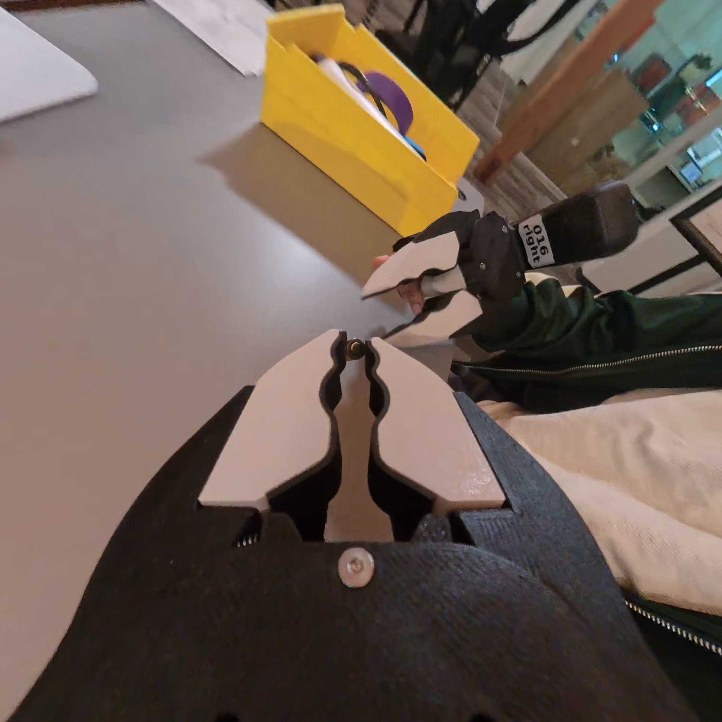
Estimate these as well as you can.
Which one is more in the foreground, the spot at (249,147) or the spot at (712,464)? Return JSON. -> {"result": "spot at (712,464)"}
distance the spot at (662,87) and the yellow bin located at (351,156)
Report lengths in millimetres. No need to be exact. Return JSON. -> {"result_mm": 5493}
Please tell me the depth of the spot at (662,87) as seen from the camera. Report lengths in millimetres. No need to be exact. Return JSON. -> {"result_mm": 3499}
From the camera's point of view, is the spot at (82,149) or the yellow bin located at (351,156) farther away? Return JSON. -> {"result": "yellow bin located at (351,156)"}
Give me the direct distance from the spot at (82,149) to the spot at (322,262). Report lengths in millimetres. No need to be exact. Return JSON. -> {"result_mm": 235}
